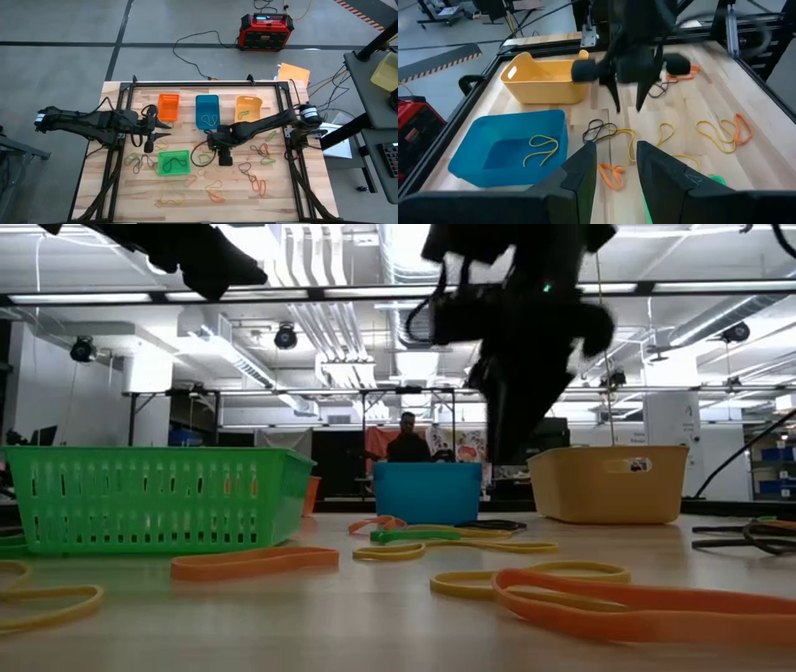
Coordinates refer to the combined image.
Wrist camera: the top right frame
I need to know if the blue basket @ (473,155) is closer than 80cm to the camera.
yes
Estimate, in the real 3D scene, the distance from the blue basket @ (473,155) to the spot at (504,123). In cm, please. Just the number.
8.1
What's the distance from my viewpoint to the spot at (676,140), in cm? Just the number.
39.2
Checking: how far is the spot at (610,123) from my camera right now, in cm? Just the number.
43.9
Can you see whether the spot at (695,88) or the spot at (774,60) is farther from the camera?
spot at (774,60)
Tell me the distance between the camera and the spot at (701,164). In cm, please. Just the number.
35.2
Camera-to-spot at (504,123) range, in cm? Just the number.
40.9
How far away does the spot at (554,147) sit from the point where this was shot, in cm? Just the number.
40.7
